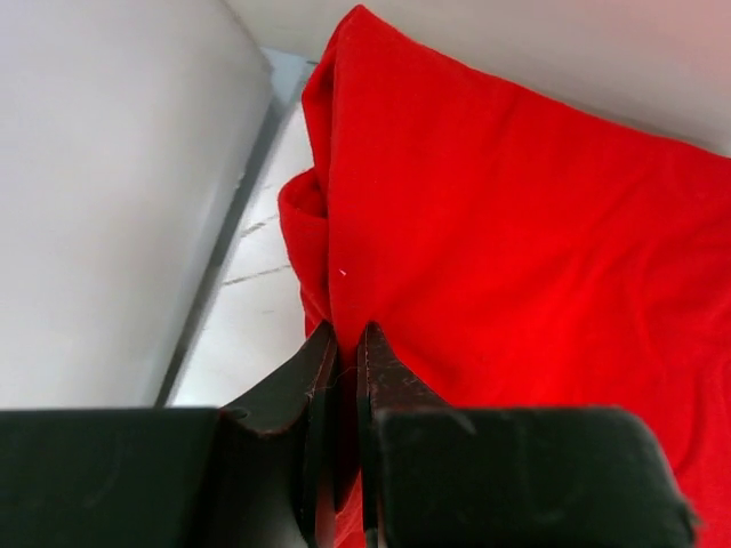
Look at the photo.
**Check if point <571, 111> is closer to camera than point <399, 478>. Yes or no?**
no

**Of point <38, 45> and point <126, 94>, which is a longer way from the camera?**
point <126, 94>

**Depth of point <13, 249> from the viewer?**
~21 centimetres

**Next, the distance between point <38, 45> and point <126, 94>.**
~5 centimetres

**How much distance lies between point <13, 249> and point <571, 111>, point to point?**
~28 centimetres

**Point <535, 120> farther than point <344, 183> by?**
~7 centimetres

